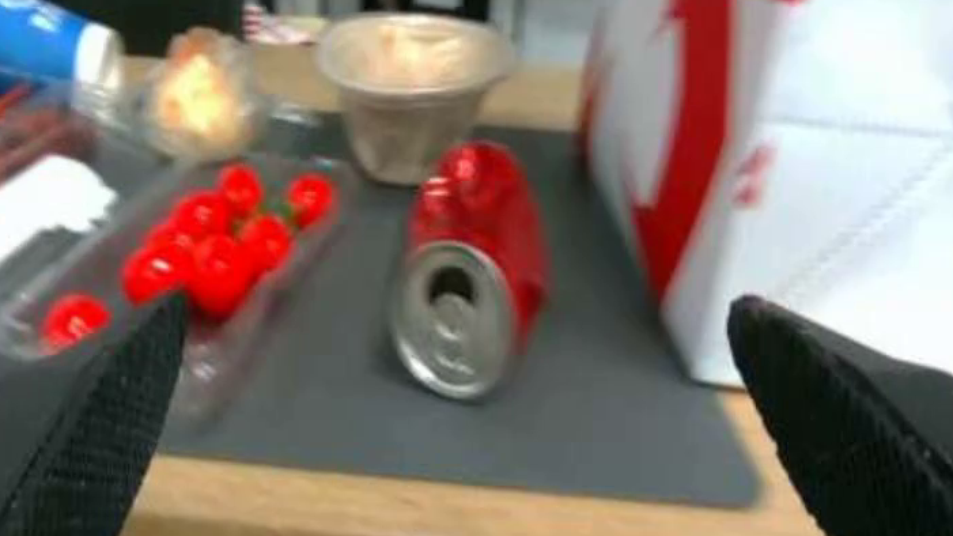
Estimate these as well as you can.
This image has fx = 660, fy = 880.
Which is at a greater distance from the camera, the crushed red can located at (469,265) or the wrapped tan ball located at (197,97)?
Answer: The wrapped tan ball
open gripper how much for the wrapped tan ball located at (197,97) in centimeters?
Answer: 8.0 cm
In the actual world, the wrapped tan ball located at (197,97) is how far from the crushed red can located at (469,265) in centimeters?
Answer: 28.6 cm
